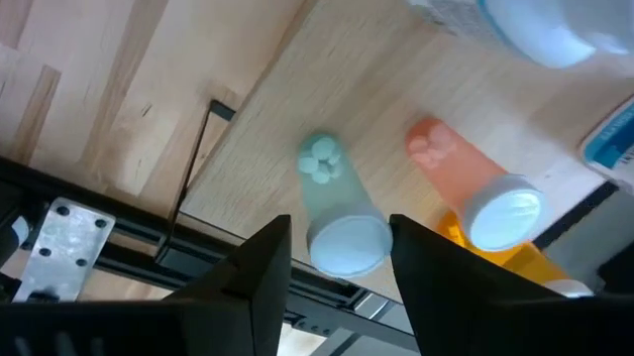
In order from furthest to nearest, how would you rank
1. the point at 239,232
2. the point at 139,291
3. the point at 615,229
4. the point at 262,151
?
the point at 615,229 > the point at 139,291 > the point at 239,232 > the point at 262,151

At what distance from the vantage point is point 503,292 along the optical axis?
60 millimetres

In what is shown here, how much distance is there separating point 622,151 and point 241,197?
0.186 metres

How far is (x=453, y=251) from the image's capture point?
0.255 feet

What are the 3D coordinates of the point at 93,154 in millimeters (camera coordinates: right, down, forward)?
(-197, -20, 287)

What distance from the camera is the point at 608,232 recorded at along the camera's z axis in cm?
180.0

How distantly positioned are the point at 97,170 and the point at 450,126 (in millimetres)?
297

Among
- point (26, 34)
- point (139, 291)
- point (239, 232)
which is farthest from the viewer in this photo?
point (139, 291)

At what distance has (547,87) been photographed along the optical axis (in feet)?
0.545

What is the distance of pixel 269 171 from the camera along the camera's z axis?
0.535 ft

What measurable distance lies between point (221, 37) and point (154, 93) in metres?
0.073

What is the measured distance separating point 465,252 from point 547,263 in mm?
108

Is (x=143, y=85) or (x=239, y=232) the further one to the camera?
(x=143, y=85)

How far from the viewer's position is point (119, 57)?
0.829ft

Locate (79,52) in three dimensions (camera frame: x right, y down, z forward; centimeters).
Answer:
(-18.0, -9.5, 24.5)

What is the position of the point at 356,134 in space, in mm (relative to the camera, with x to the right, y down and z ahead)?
(19, -21, 161)

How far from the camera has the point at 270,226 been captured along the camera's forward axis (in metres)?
0.094

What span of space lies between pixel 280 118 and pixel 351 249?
7.4 centimetres

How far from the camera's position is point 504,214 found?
115 mm

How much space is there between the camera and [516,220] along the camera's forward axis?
0.117m

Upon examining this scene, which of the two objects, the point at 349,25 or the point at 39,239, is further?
the point at 39,239

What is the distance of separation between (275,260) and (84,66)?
0.869 feet

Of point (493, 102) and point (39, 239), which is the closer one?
point (493, 102)
